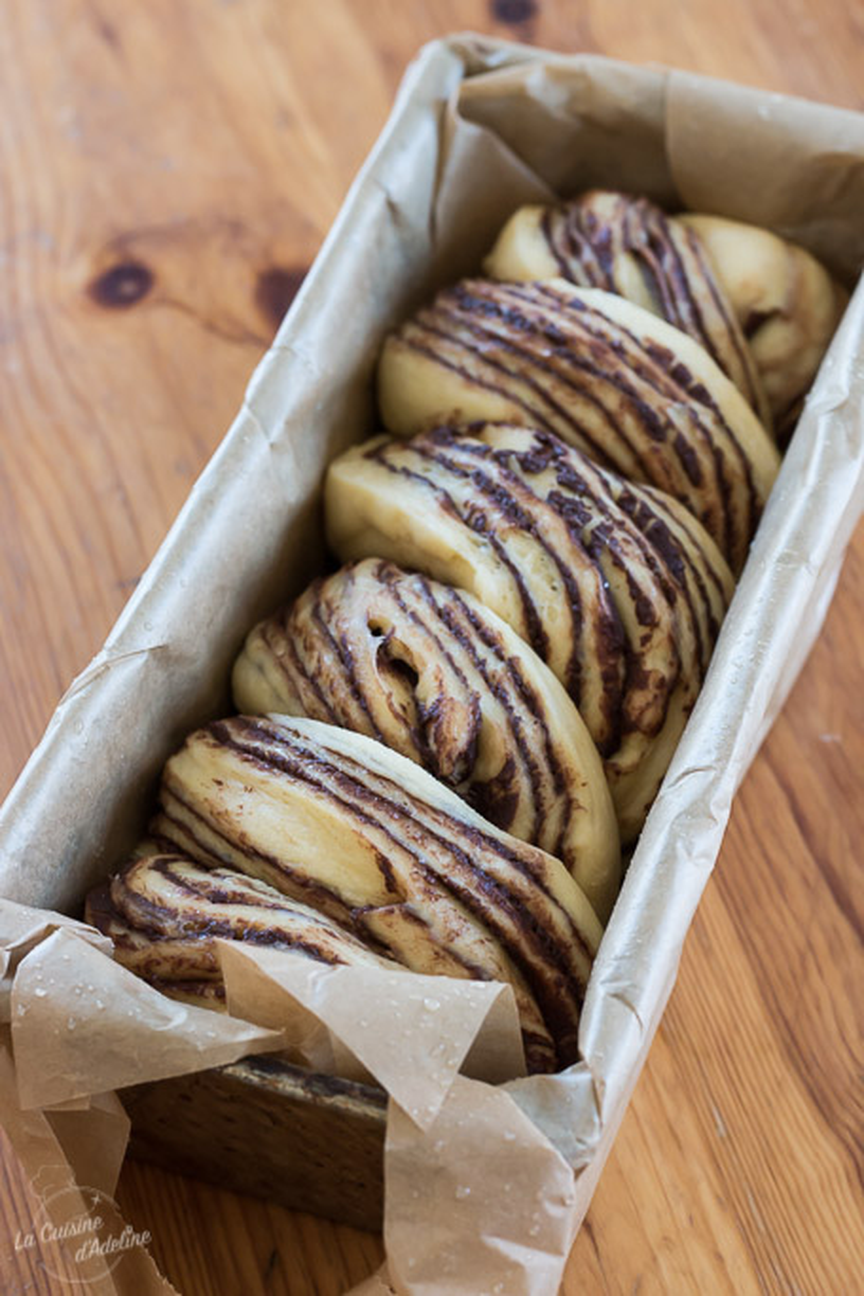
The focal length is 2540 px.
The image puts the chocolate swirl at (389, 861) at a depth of 0.515m.
